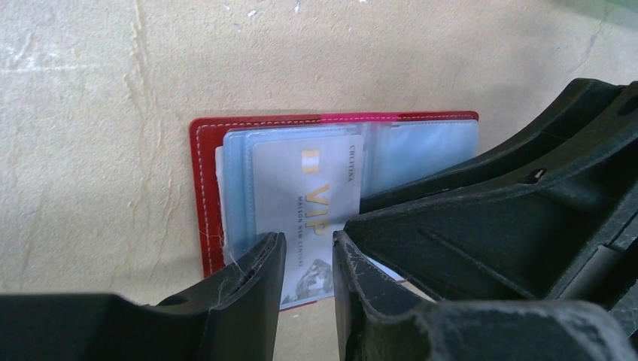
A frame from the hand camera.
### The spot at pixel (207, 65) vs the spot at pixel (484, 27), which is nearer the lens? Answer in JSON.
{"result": "spot at pixel (207, 65)"}

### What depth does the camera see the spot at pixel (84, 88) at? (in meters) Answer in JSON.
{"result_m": 0.12}

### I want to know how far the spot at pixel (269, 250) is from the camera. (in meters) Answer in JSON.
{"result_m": 0.11}

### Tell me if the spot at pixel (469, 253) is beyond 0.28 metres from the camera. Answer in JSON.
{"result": false}

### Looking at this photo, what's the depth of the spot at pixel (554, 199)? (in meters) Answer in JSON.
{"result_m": 0.11}

